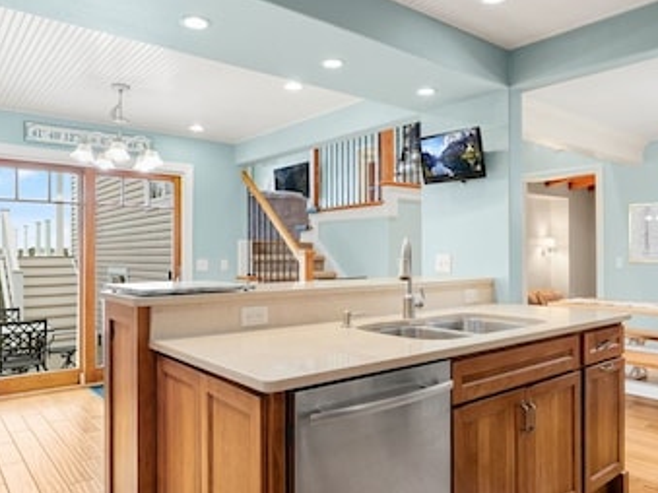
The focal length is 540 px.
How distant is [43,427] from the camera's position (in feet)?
13.5

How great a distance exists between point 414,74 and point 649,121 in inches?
133

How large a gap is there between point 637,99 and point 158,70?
3.86m

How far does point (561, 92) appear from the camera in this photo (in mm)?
4303

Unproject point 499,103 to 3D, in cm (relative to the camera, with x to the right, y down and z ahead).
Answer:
(111, -92, 347)

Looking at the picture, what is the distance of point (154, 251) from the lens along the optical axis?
594 cm

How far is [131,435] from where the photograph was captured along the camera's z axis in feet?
7.07

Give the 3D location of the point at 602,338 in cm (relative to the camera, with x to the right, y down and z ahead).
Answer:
(139, 47, 268)

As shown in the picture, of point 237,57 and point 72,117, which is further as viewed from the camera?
point 72,117

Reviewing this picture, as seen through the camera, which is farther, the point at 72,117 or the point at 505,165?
the point at 72,117

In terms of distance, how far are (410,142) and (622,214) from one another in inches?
109

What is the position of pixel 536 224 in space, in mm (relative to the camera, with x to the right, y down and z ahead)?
(3476, -371, 8915)

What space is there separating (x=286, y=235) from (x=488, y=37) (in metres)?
2.80

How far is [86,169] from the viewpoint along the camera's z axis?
5.43 m

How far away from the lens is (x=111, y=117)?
4.88 m

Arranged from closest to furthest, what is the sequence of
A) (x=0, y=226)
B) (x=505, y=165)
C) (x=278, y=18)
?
(x=278, y=18), (x=505, y=165), (x=0, y=226)

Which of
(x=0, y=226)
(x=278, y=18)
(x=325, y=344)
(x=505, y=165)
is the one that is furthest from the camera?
(x=0, y=226)

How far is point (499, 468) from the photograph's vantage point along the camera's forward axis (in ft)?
6.90

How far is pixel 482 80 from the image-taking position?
3254 mm

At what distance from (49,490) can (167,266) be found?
3164 millimetres

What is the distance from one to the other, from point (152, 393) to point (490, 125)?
2.62 meters

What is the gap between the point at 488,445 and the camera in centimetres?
206
